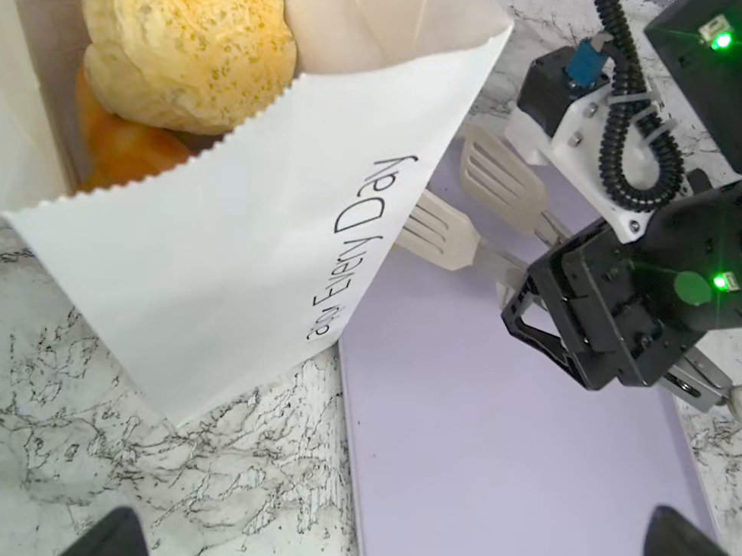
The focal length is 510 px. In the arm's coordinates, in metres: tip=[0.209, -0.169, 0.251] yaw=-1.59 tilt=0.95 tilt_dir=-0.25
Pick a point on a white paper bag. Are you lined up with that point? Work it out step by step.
White paper bag: at (218, 263)
Spot straight below the gripper: (260, 517)
Gap right in the picture ≈ -0.037 m
Gap up in the picture ≈ 0.059 m
Picture right, in the arm's axes = (cos(yaw), sin(yaw)) = (cos(-1.59), sin(-1.59)) = (-0.019, -1.000)
Picture up, in the arm's axes = (-sin(yaw), cos(yaw)) = (1.000, -0.019)
Move = gap right · picture right + gap up · picture up = -0.037 · (-0.019, -1.000) + 0.059 · (1.000, -0.019) = (0.060, 0.036) m
Goal = tip + move = (0.209, -0.169) + (0.060, 0.036) = (0.269, -0.133) m
Length of the move = √(0.060² + 0.036²) = 0.070 m
Lined up (within 0.02 m)? 0.070 ≥ 0.02, so no
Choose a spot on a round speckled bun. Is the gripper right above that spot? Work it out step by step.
Round speckled bun: at (192, 51)
Spot straight below the gripper: (260, 517)
Gap right in the picture ≈ -0.060 m
Gap up in the picture ≈ 0.162 m
Picture right, in the arm's axes = (cos(yaw), sin(yaw)) = (cos(-1.59), sin(-1.59)) = (-0.019, -1.000)
Picture up, in the arm's axes = (-sin(yaw), cos(yaw)) = (1.000, -0.019)
Move = gap right · picture right + gap up · picture up = -0.060 · (-0.019, -1.000) + 0.162 · (1.000, -0.019) = (0.163, 0.057) m
Goal = tip + move = (0.209, -0.169) + (0.163, 0.057) = (0.372, -0.112) m
Length of the move = √(0.163² + 0.057²) = 0.173 m
Lined up (within 0.02 m)? 0.173 ≥ 0.02, so no
